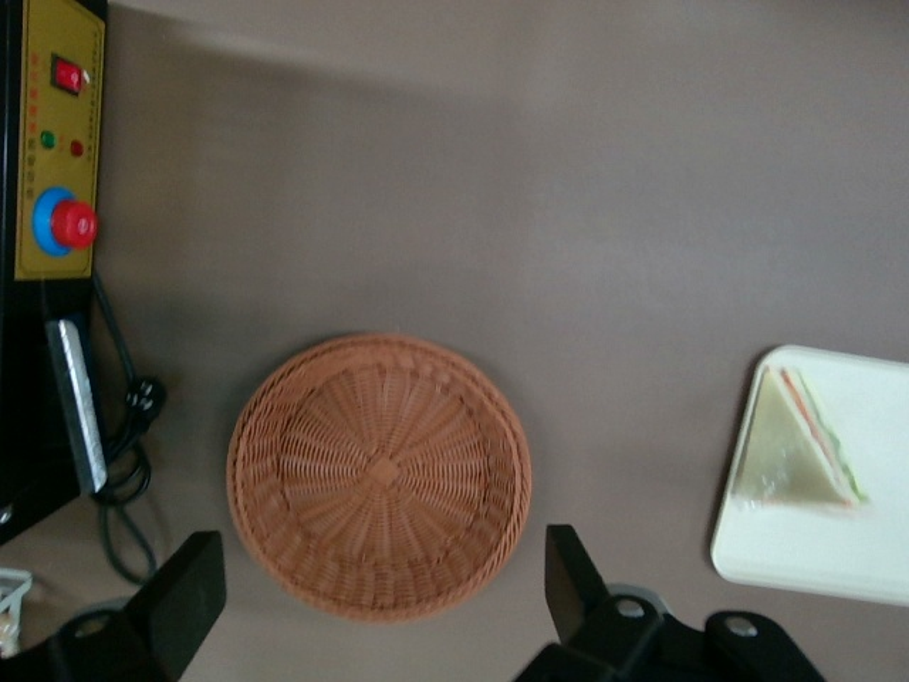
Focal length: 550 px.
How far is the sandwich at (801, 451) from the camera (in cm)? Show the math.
Physical span ≈ 13.6 cm
Opposite edges: (799, 502), (805, 380)
Span in pixels = √((805 - 799)² + (502 - 380)²) = 122 px
Depth = focal length × physical span / span in pixels = 550 × 13.6 / 122 = 61.3 cm
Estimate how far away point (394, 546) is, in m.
0.58
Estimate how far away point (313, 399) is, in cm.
55.6
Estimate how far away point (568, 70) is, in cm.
52.5
